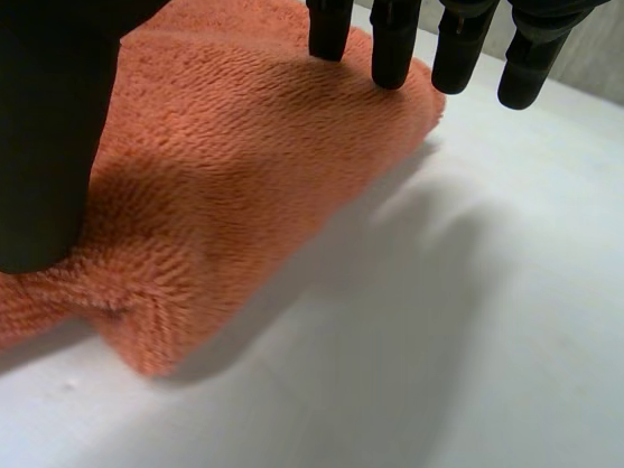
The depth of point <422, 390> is 145 millimeters.
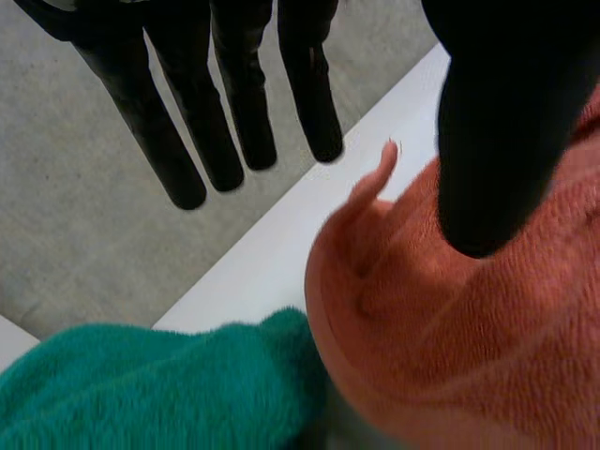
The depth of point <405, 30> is 610 millimeters.
